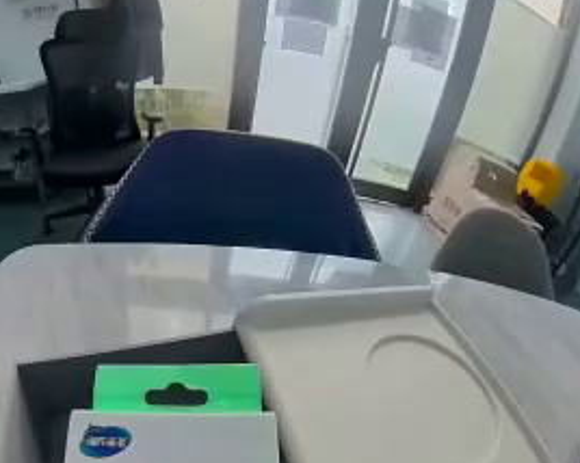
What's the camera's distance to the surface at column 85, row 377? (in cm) 13.1 cm.
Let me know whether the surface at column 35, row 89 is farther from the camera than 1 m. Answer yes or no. Yes.
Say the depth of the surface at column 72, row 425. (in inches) 2.8 in.
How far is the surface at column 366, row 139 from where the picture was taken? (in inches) 106.6 in.
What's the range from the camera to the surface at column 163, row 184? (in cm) 43.7 cm.
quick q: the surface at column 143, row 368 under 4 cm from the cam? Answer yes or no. No.
